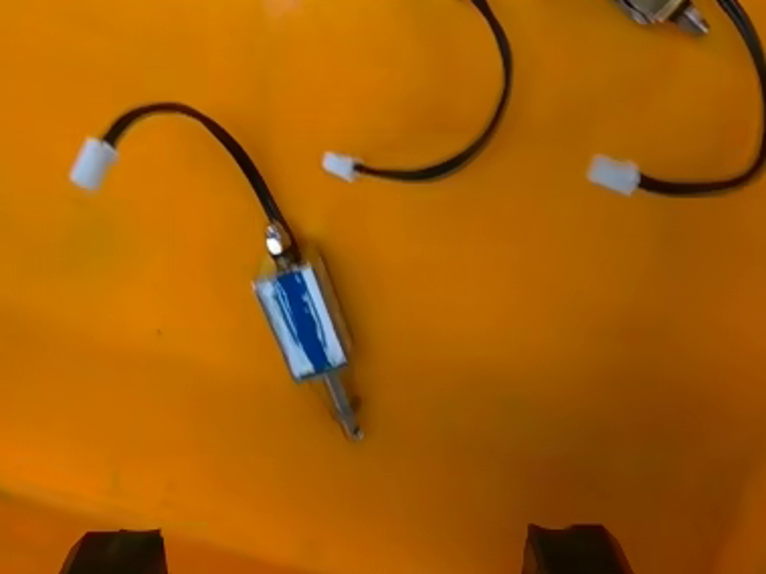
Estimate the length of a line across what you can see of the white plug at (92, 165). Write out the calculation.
Actual size ≈ 1.2 cm
Edge pixels: (82, 186), (104, 142)
Size in the image = √((104 − 82)² + (186 − 142)²) = 49 px
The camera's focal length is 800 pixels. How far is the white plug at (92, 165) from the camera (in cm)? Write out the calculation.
Distance from the camera = focal length × actual size ÷ size in the image = 800 × 1.2 ÷ 49 = 19.6 cm
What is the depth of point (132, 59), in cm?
18.7
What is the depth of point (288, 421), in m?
0.209
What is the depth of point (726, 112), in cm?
18.3
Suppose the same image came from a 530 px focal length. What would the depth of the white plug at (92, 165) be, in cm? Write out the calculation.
Distance from the camera = focal length × actual size ÷ size in the image = 530 × 1.2 ÷ 49 = 13.0 cm
